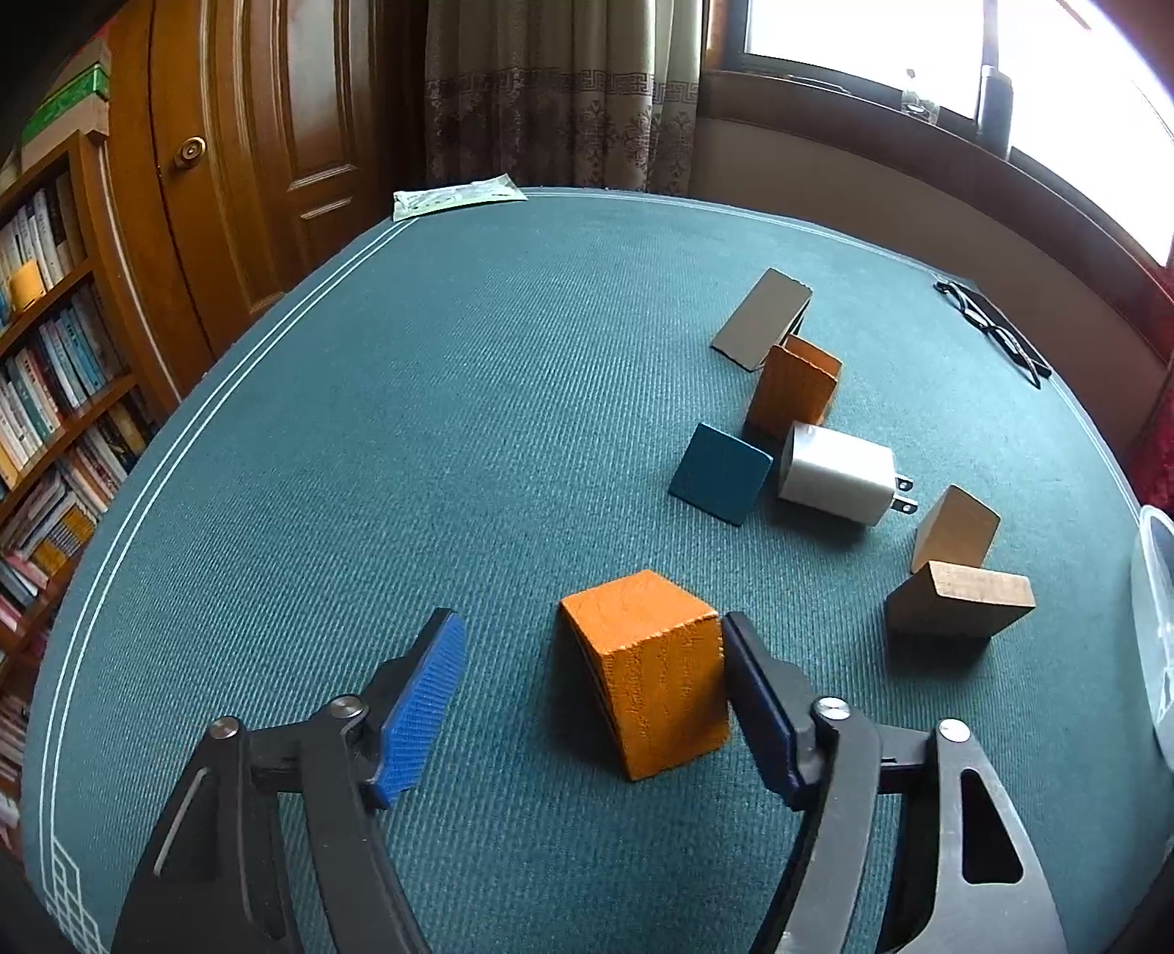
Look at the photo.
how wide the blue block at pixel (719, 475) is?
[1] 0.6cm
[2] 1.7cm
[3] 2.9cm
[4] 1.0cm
3

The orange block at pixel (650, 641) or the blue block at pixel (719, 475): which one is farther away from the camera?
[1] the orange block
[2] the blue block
2

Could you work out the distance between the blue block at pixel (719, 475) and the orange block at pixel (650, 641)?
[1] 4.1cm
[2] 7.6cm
2

